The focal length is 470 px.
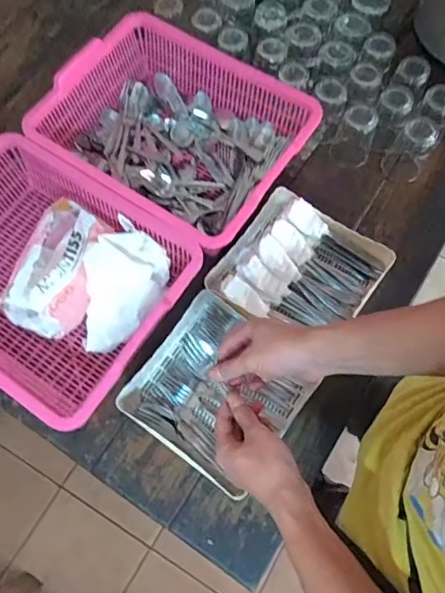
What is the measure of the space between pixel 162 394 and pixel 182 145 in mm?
438

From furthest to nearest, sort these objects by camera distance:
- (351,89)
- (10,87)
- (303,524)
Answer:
(10,87) > (351,89) > (303,524)

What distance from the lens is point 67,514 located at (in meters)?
1.290

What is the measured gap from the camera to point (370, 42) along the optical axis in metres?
0.826

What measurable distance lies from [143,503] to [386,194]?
2.036 feet

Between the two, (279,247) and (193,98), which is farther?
(193,98)

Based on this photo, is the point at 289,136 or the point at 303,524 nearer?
the point at 303,524

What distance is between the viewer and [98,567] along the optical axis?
4.051 feet

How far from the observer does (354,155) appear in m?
0.835

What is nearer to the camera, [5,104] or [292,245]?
[292,245]

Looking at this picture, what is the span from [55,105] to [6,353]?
0.416m

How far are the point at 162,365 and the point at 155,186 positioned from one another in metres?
0.290

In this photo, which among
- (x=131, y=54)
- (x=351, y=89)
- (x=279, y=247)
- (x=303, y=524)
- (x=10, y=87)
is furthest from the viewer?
(x=10, y=87)

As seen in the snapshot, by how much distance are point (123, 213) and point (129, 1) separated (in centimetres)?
65.5

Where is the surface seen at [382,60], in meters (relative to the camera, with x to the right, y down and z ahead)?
(0.273, -0.401, 0.821)

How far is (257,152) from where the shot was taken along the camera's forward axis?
818mm

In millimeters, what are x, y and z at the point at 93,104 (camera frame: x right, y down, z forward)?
(-231, -342, 850)

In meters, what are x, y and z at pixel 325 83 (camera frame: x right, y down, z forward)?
(0.171, -0.355, 0.802)

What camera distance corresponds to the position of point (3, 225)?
792mm

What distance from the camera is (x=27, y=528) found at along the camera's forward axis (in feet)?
4.116

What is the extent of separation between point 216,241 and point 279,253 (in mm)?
105

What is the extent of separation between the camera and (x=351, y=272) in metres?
0.751

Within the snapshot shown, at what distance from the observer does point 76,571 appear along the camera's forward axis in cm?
122.2
